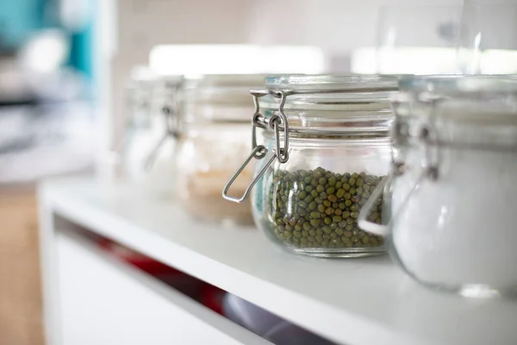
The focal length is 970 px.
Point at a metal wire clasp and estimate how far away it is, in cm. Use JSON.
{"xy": [261, 149], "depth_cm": 64.8}
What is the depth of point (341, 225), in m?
0.595
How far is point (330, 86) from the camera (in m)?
0.591
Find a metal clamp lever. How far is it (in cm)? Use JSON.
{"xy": [246, 192], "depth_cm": 61.0}
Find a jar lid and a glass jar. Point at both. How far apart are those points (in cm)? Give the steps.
Jar lid: pixel (332, 102), depth ≈ 60.1 cm
Glass jar: pixel (320, 161), depth ≈ 60.4 cm
Gap across the image ≈ 3.7 cm
Depth gap = 60.4 - 60.1 = 0.3 cm
Distance = √(gap across the image² + depth gap²) = √(3.7² + 0.3²) = 3.7 cm
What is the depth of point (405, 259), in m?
0.547
